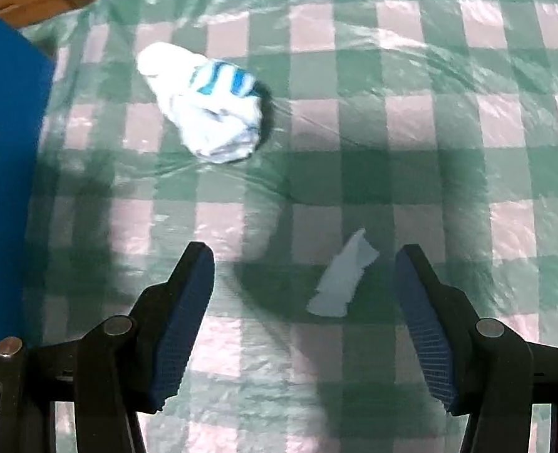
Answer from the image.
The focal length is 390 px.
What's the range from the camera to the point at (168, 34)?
250mm

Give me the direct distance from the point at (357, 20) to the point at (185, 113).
128mm

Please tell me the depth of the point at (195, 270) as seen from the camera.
108mm

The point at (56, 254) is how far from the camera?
236mm

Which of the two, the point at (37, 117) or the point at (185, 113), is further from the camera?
The point at (37, 117)

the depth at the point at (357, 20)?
225mm

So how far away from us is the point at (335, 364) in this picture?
210mm

